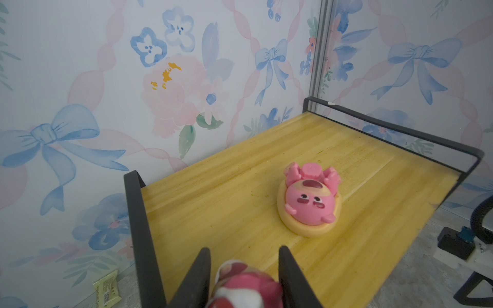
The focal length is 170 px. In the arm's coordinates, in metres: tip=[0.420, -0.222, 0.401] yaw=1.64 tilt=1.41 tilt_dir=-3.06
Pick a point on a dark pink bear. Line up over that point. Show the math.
Dark pink bear: at (245, 288)
Going straight down, the gripper lands at: (247, 289)
Error right in the picture ≈ 0.004 m
Error up in the picture ≈ -0.020 m
Picture right, in the arm's axes = (cos(yaw), sin(yaw)) = (cos(1.64), sin(1.64)) = (-0.069, 0.998)
Picture up, in the arm's axes = (-sin(yaw), cos(yaw)) = (-0.998, -0.069)
Move = error right × picture right + error up × picture up = 0.004 × (-0.069, 0.998) + (-0.020) × (-0.998, -0.069) = (0.020, 0.005) m
New position = tip + move = (0.420, -0.222) + (0.020, 0.005) = (0.440, -0.217) m
Distance to move = √(0.020² + 0.005²) = 0.021 m
Lined up before moving (within 0.02 m)? 0.021 ≥ 0.02, so no
